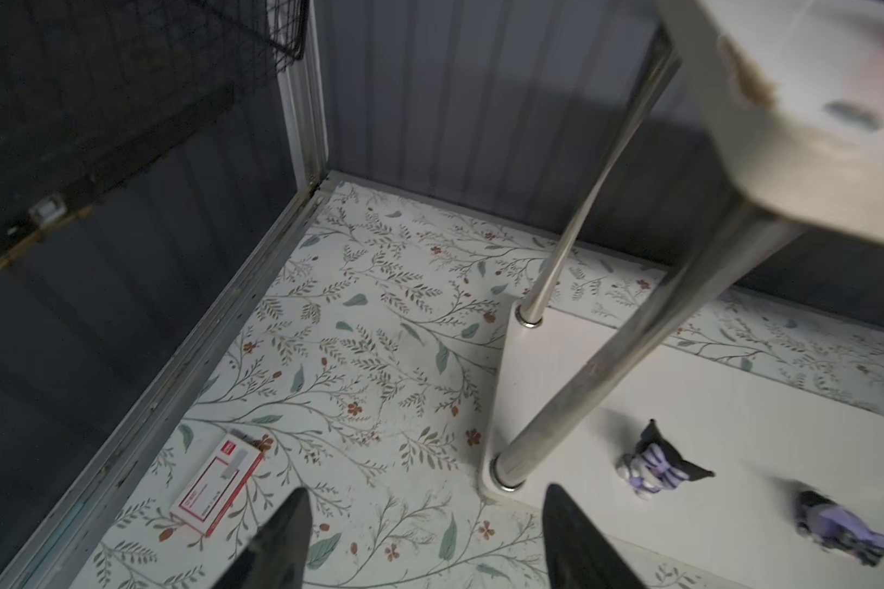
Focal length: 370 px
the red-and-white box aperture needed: 39 mm
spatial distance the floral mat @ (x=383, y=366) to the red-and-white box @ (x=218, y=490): 186 mm
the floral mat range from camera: 419 mm
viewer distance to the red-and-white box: 319 mm
